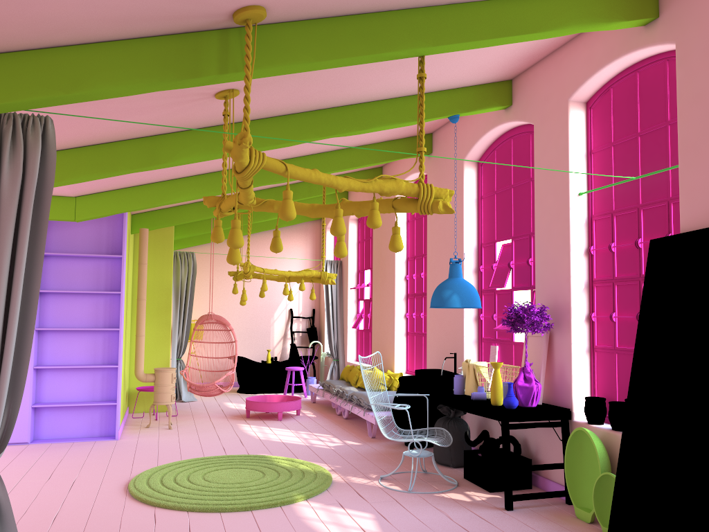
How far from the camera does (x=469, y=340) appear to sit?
24.4 feet

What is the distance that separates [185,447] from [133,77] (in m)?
5.14

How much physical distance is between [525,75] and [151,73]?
4143 mm

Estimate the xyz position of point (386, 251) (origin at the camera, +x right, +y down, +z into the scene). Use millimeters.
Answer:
(518, -350, 10098)

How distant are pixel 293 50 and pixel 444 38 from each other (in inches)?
40.2

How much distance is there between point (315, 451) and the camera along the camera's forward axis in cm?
726

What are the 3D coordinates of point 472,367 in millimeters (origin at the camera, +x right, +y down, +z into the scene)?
(1202, 961, 6254)

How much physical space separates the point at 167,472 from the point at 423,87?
440 centimetres

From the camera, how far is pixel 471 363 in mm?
6316

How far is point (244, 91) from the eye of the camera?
11.3 ft

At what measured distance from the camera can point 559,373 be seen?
5590mm

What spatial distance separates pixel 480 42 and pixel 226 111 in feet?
6.40

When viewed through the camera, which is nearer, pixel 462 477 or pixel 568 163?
pixel 568 163

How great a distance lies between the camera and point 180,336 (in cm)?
1144

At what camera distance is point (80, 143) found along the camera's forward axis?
5139 millimetres

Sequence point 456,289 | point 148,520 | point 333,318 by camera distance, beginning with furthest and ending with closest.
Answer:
point 333,318, point 456,289, point 148,520

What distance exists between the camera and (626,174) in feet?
16.9

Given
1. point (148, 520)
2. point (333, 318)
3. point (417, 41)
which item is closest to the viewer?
point (417, 41)

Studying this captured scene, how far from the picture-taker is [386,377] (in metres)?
9.16

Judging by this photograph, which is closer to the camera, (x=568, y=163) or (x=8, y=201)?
(x=8, y=201)

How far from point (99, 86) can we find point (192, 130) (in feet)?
6.99

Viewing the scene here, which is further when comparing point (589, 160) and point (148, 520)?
point (589, 160)

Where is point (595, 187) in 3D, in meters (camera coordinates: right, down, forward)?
(2.17, -0.77, 5.53)
